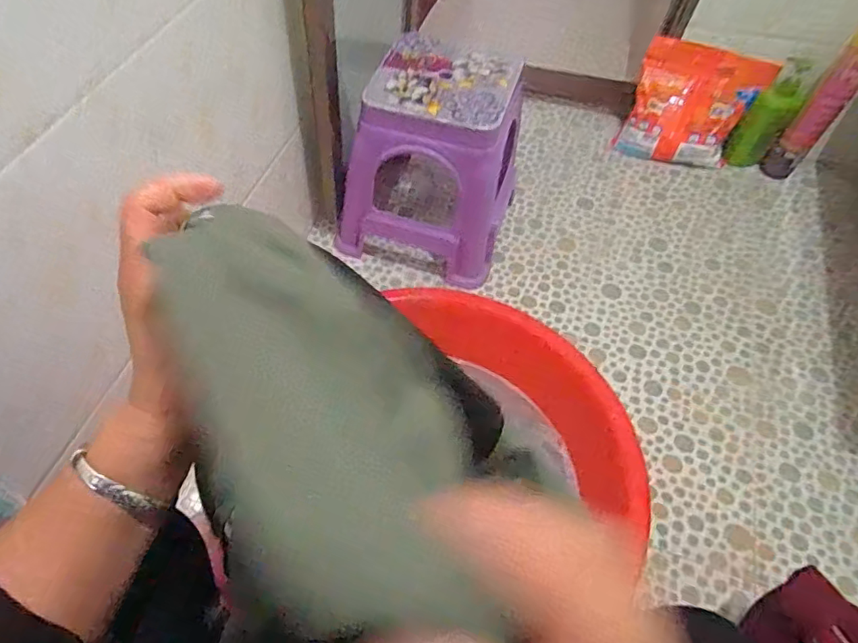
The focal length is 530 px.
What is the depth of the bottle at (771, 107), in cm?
115.5
